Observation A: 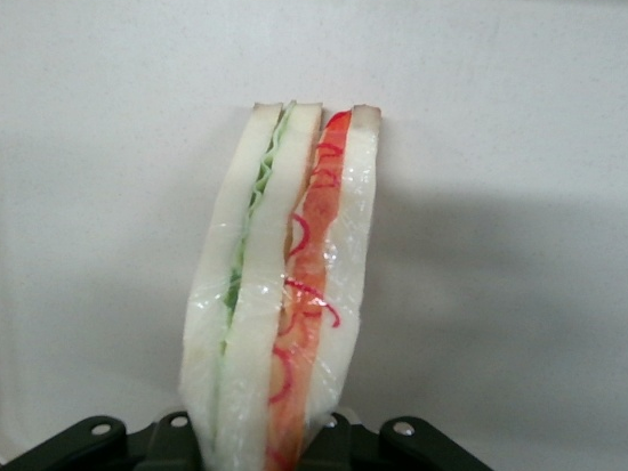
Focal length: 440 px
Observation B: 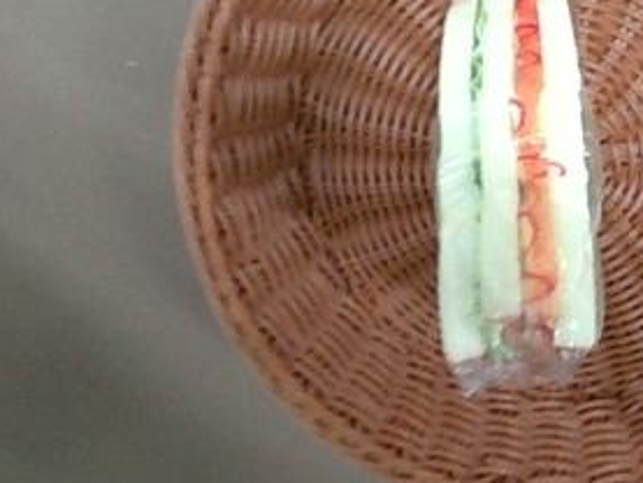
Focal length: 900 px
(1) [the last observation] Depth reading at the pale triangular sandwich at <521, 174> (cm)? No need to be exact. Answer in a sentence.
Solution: Measured from the camera, the pale triangular sandwich at <521, 174> is 29 centimeters away.
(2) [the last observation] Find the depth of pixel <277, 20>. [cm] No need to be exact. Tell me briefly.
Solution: Looking through the camera, pixel <277, 20> is about 36 centimeters away.
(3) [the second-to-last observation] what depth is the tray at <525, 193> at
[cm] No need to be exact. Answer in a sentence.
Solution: Judging by eye, the tray at <525, 193> is 19 centimeters from the camera.
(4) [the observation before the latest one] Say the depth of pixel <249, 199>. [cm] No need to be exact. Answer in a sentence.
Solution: Seen from the camera, pixel <249, 199> lies at a depth of 13 centimeters.
